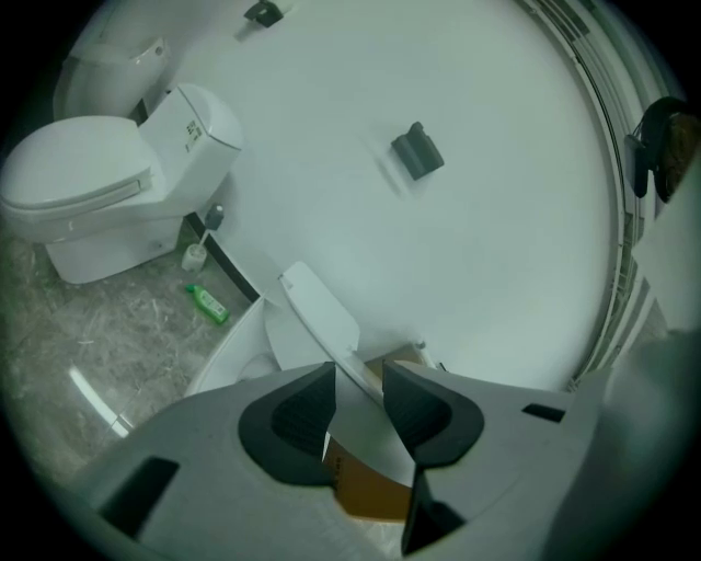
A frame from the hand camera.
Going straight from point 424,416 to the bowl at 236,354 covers 34cm.
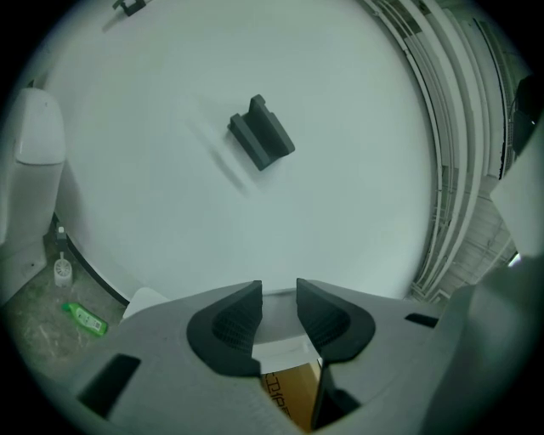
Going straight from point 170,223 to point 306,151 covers 51cm.
